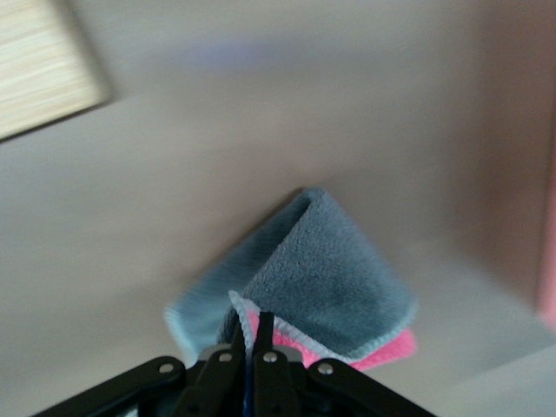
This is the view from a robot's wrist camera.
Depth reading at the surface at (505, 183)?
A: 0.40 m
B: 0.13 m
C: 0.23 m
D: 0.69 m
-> C
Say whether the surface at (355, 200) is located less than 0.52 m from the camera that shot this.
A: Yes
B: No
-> A
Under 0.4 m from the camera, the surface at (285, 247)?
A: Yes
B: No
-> A
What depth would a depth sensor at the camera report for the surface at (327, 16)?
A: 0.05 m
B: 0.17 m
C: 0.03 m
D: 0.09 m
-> B
